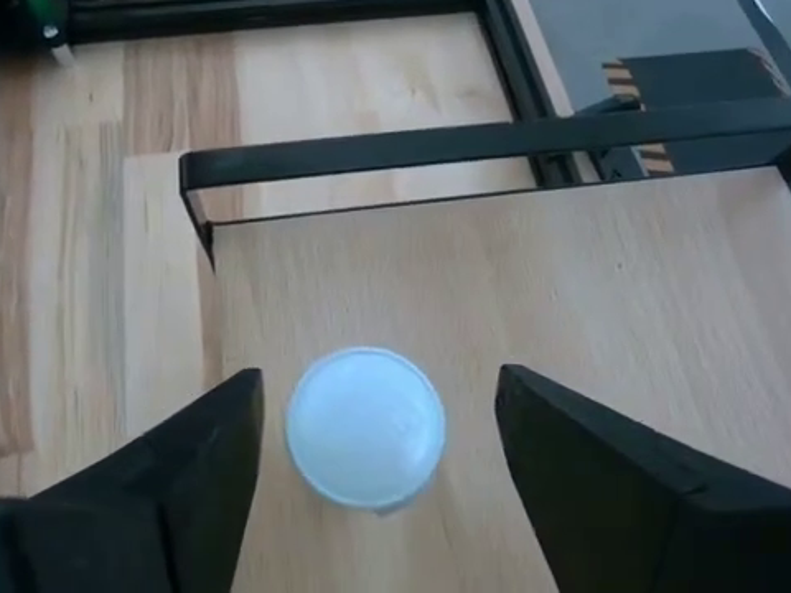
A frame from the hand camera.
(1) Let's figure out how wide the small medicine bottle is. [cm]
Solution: The physical width of the small medicine bottle comes out to 2.6 centimetres.
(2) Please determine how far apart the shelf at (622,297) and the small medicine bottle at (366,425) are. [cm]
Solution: The actual distance between the shelf and the small medicine bottle is close to 11.4 centimetres.
